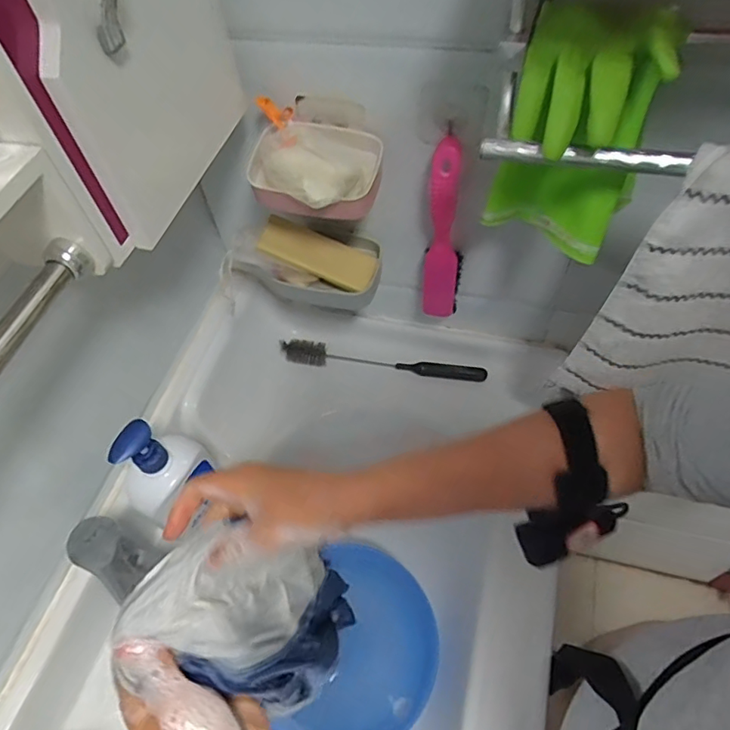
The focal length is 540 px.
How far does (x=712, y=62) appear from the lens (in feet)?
1.37

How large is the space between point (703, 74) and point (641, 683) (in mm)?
472

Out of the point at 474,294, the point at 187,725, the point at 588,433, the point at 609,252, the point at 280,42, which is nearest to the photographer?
the point at 187,725

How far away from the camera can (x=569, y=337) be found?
716 mm

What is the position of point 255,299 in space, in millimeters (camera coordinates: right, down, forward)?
(-155, -93, 765)

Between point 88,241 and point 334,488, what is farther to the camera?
point 88,241

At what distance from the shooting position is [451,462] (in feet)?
1.18

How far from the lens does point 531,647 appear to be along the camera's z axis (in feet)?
1.76

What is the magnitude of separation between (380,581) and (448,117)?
0.53 m

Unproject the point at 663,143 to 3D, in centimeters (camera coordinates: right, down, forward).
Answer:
(29.2, -21.6, 52.8)

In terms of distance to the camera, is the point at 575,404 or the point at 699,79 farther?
the point at 699,79

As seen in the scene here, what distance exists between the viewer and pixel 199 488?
0.35 m

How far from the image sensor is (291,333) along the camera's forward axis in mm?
772

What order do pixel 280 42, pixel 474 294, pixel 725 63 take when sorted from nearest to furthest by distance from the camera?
pixel 725 63 < pixel 280 42 < pixel 474 294

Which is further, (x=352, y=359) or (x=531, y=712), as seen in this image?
(x=352, y=359)

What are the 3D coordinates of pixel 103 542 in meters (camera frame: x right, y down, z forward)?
(-0.232, 0.158, 0.473)

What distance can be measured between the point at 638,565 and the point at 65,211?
1.40 metres

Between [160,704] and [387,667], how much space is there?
39.8 centimetres

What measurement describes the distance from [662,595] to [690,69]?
122.9 cm

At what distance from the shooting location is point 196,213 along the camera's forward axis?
2.269ft

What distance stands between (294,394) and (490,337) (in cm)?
28.5

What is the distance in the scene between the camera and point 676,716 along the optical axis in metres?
0.31

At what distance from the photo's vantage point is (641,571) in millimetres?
1290
